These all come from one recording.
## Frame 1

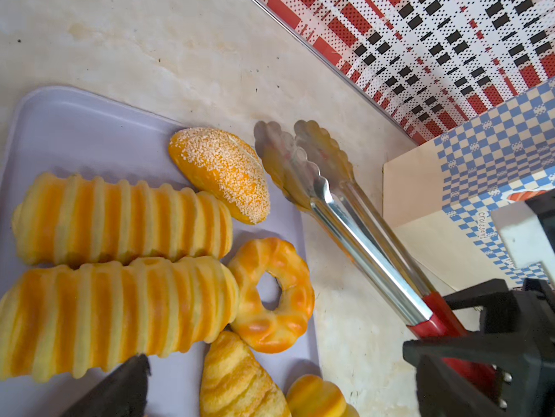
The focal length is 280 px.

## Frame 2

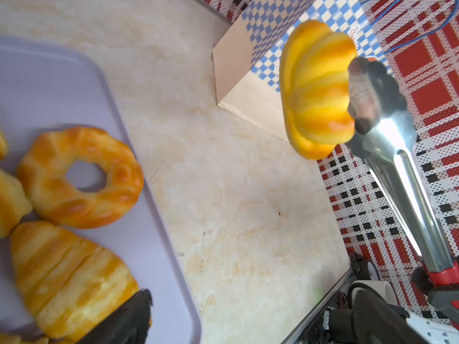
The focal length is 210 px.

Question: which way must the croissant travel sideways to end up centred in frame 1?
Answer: right

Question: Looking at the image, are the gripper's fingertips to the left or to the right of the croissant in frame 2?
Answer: right

